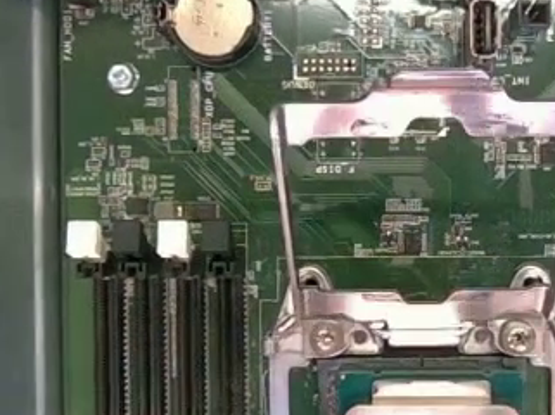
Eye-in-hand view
<question>For this image, determine the depth of the spot at pixel x=363, y=325. Give it in meters. Leave out the unit.</question>
<answer>0.166</answer>
<question>how far between the spot at pixel x=284, y=414 and the spot at pixel x=118, y=331
Give it in meters. Leave out the unit.</question>
<answer>0.046</answer>
<question>Can you tell how far the spot at pixel x=38, y=68 is from the camera (meters)? Leave out the unit.</question>
<answer>0.177</answer>
<question>How far from the camera would you say the spot at pixel x=284, y=414 is (meters)? Leave out the unit.</question>
<answer>0.172</answer>
<question>From the camera, how far is the spot at pixel x=472, y=249 (meters)? Leave out the unit.</question>
<answer>0.167</answer>
